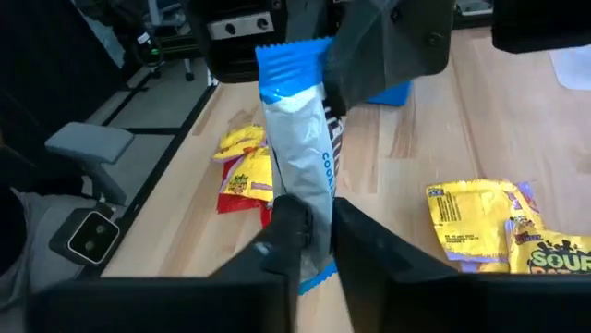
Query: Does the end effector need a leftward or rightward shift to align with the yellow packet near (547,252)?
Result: right
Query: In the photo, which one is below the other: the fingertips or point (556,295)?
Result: point (556,295)
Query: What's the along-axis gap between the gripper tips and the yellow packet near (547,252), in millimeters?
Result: 82
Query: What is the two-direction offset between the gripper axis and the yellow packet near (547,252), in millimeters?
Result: 171 right, 78 down
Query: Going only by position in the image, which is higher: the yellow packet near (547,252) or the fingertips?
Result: the fingertips
